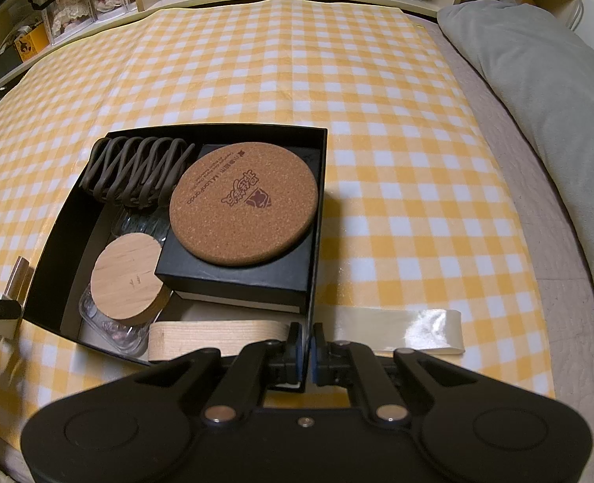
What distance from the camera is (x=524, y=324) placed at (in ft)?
0.63

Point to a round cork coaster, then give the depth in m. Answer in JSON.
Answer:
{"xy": [243, 204], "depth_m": 0.176}

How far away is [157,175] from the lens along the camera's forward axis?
0.619 ft

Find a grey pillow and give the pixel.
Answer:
(545, 101)

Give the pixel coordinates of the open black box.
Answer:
[51,255]

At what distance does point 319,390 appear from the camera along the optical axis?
0.556 ft

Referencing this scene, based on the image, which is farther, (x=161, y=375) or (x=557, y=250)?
(x=557, y=250)

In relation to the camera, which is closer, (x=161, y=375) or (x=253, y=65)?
(x=161, y=375)

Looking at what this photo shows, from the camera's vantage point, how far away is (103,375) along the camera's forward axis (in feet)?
0.56

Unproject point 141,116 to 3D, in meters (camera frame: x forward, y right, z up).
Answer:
(0.305, -0.195, 0.158)

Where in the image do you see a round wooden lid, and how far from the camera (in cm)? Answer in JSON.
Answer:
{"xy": [125, 282], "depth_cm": 17.7}

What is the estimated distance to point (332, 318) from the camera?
0.20m

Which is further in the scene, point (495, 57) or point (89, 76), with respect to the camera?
point (89, 76)

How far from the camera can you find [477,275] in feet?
0.71

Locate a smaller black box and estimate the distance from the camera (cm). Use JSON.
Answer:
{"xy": [239, 277], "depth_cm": 16.2}

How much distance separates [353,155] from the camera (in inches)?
10.65

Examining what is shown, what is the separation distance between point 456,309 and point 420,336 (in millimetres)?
45

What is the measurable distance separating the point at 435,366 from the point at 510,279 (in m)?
0.21

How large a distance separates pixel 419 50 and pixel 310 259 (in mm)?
436

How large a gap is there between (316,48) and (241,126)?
25.7 cm

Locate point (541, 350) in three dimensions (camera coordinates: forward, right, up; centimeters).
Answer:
(17.9, 21.9, -9.5)

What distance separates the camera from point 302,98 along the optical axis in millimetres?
307
